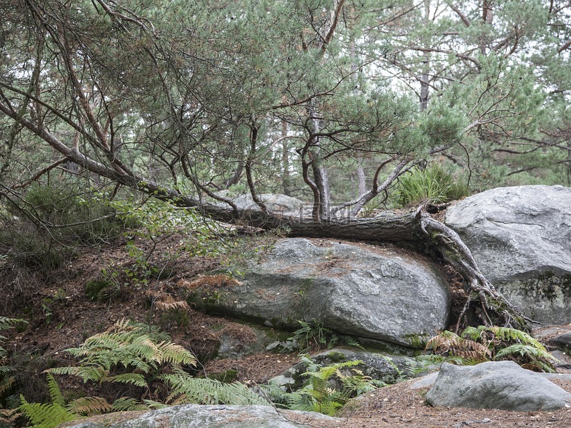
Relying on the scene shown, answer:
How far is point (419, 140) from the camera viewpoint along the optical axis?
5.68 metres

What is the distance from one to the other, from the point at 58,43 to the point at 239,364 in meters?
3.56

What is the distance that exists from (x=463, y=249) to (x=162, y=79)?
14.0 feet

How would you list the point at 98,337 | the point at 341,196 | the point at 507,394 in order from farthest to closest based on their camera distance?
the point at 341,196
the point at 98,337
the point at 507,394

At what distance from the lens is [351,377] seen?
4.27 meters

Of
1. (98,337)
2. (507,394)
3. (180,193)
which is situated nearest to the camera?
(507,394)

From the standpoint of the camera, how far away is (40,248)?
5.81m

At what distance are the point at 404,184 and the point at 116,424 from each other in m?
6.75

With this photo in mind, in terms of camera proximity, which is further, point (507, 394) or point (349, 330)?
point (349, 330)

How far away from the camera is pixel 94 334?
17.3 ft

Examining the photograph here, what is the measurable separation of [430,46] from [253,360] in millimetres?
10163

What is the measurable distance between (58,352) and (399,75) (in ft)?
34.1

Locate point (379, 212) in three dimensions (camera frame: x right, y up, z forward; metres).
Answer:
(1.59, 0.02, 7.93)

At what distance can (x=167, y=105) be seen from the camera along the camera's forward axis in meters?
5.33

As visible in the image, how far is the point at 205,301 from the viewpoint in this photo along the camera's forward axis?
229 inches

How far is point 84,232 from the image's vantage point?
20.5 ft

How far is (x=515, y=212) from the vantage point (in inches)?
261

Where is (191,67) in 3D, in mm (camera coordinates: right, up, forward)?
(-964, 1513, 4853)

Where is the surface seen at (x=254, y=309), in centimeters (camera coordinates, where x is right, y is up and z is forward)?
(-38, -116, 567)

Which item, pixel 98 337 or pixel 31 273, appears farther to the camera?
pixel 31 273

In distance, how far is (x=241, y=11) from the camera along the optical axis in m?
6.13

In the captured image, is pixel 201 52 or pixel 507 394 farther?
pixel 201 52

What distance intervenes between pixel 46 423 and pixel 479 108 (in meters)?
7.00
